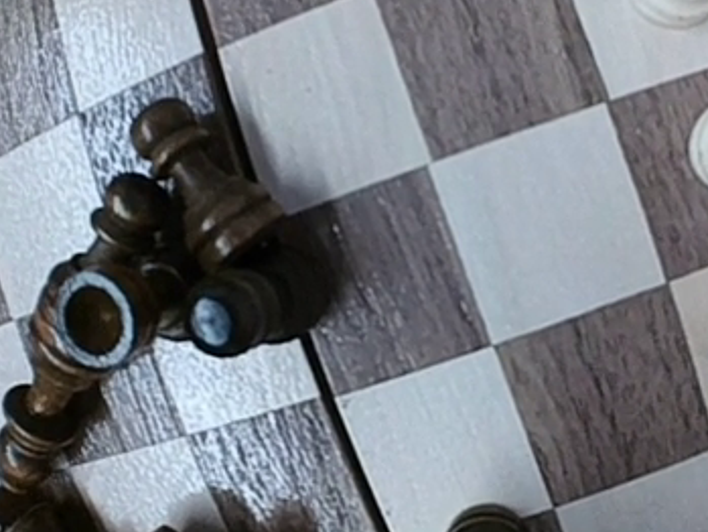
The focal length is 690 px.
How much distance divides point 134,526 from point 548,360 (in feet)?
0.282

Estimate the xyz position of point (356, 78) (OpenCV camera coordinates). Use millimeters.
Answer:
(0, -30, 108)

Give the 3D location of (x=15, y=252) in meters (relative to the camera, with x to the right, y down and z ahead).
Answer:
(-0.067, -0.002, 0.126)

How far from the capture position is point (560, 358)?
0.106 meters

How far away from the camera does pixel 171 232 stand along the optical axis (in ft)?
0.344

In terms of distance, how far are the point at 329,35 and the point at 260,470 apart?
2.95 inches

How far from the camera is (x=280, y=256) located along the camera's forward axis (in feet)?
0.342

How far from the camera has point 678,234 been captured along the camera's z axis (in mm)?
100

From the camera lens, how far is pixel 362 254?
0.111 meters

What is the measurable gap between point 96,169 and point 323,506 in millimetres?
72

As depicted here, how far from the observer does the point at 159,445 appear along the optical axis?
4.83 inches

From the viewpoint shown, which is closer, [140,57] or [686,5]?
[686,5]

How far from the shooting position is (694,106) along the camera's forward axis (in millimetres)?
98

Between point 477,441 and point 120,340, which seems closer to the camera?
point 120,340

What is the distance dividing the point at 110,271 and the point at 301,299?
30 mm

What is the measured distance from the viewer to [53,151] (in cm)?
12.1

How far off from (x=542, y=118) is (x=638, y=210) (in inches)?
0.82

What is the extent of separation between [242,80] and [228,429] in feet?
0.196

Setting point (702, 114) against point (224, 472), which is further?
point (224, 472)

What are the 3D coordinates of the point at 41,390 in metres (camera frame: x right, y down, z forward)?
(-0.056, 0.022, 0.113)

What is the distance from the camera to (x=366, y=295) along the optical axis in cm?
11.1
